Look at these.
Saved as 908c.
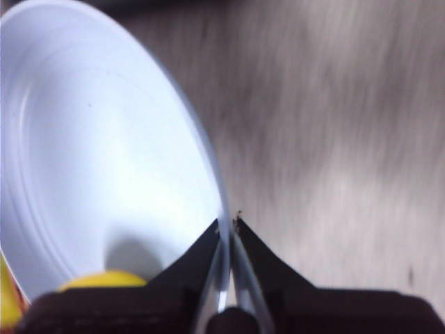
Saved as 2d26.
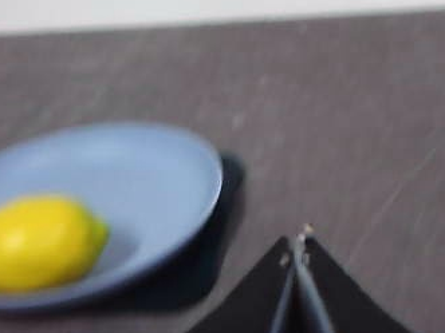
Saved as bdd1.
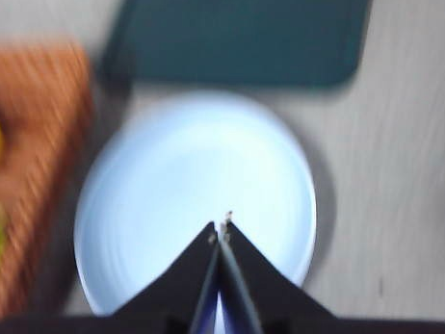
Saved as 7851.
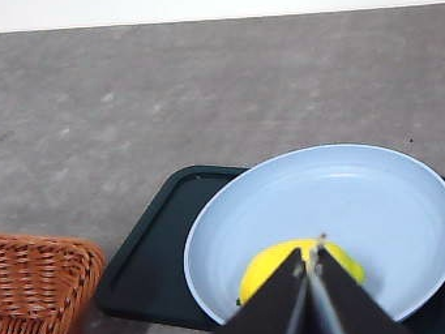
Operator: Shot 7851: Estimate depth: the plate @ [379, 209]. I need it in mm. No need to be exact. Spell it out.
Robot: Four hundred forty-eight millimetres.
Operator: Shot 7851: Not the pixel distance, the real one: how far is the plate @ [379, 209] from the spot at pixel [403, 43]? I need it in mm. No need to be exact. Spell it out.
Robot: Two hundred ninety-seven millimetres.
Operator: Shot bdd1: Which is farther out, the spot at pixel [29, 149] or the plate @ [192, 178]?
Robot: The spot at pixel [29, 149].
